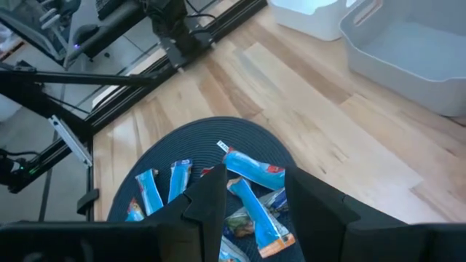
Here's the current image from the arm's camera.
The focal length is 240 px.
From the fingertips, how would one move along the gripper's axes to arrive at the white bin seen at x=313, y=17? (Unit: centimeters) Round it. Positive means left and down and forward.
-13, -10, 37
